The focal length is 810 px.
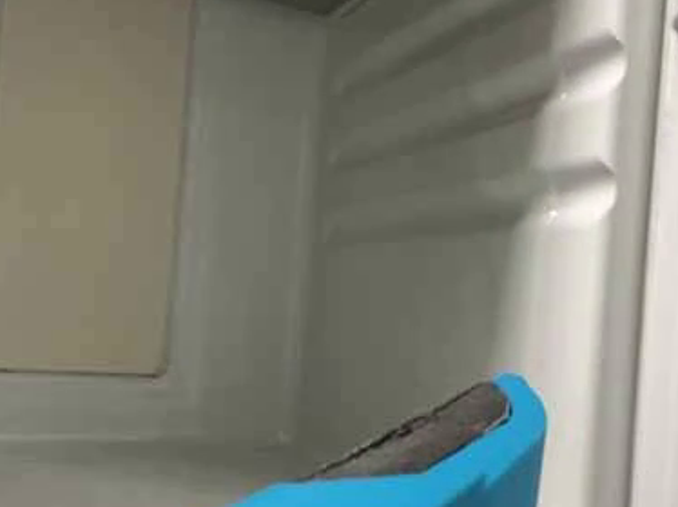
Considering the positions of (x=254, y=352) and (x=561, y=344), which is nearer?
(x=561, y=344)

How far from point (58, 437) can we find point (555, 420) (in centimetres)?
28.5

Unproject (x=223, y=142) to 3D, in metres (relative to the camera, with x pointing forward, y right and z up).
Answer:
(0.483, -0.066, 0.064)

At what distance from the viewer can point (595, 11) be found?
0.281 metres

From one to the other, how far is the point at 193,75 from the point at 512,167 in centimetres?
22.9

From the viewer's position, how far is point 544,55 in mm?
305

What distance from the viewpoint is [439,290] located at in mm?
358

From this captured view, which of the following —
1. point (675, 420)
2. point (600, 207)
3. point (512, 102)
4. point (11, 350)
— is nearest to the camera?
point (675, 420)

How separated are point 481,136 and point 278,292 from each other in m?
0.195

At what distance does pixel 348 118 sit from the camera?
46.9 centimetres

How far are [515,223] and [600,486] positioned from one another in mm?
103

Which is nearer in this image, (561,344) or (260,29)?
(561,344)

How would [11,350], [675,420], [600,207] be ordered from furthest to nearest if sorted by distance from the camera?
1. [11,350]
2. [600,207]
3. [675,420]

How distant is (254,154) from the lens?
0.490 metres

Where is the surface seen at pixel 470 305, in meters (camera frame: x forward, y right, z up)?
(0.333, 0.054, -0.021)

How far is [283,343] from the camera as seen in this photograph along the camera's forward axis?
49.4cm

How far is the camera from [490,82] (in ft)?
1.112

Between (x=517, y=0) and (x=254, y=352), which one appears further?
(x=254, y=352)

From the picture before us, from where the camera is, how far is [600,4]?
0.278m

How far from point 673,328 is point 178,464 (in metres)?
0.275

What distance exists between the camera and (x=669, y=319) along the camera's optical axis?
0.733ft

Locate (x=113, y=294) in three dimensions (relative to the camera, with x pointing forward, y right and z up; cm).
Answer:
(45.8, -12.3, -2.3)

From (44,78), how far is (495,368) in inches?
11.38
